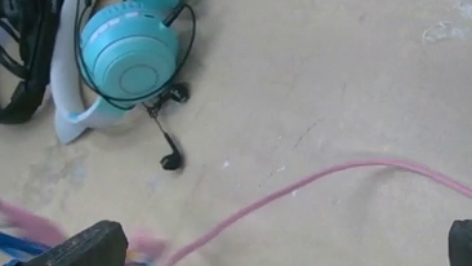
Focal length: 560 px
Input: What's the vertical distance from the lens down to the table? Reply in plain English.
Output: It's 0.349 m up.
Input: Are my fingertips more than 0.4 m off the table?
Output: no
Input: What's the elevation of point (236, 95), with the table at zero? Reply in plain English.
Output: It's 0.000 m up.
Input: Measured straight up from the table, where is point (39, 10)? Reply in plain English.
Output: It's 0.048 m up.
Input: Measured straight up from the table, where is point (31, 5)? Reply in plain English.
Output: It's 0.055 m up.
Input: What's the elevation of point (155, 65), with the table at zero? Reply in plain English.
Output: Its height is 0.039 m.
